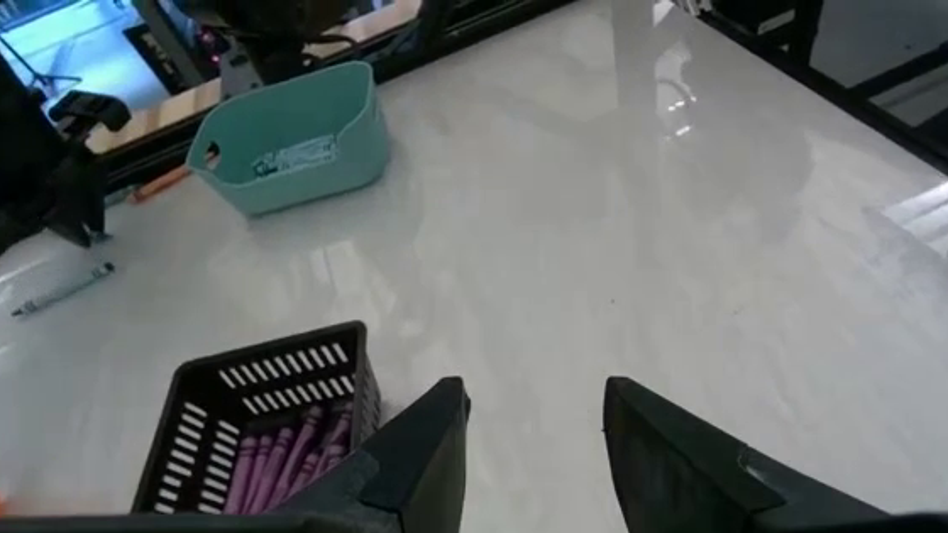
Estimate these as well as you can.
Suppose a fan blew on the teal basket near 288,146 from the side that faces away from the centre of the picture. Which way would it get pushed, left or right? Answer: Right.
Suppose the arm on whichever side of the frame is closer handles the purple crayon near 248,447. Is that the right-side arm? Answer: No.
